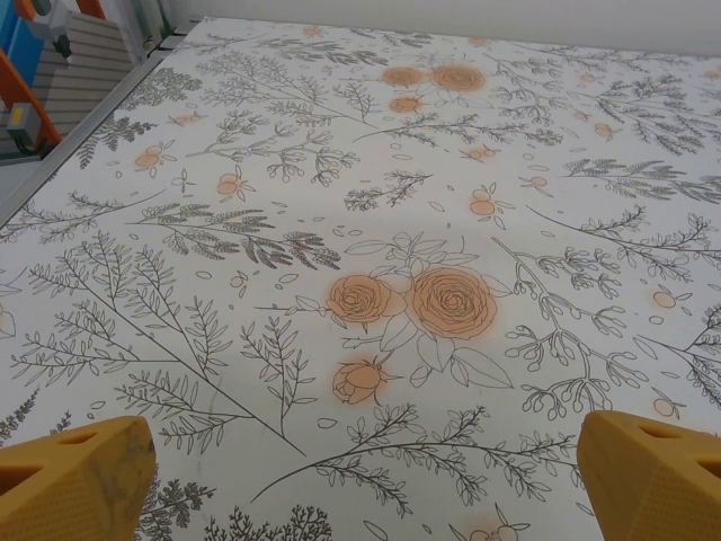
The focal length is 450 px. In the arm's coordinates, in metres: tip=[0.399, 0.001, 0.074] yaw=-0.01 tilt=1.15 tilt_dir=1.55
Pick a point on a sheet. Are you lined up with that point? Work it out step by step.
Sheet: pixel (364, 259)
Going straight down, the gripper lands at: (360, 512)
Error right in the picture ≈ 0.002 m
Error up in the picture ≈ 0.109 m
Picture right, in the arm's axes = (cos(yaw), sin(yaw)) = (cos(-0.01), sin(-0.01)) = (1.000, -0.010)
Picture up, in the arm's axes = (-sin(yaw), cos(yaw)) = (0.010, 1.000)
Move = error right × picture right + error up × picture up = 0.002 × (1.000, -0.010) + 0.109 × (0.010, 1.000) = (0.003, 0.109) m
Target = tip + move = (0.399, 0.001) + (0.003, 0.109) = (0.402, 0.110) m
Length of the move = √(0.003² + 0.109²) = 0.109 m
Lined up (within 0.02 m)? 0.109 ≥ 0.02, so no
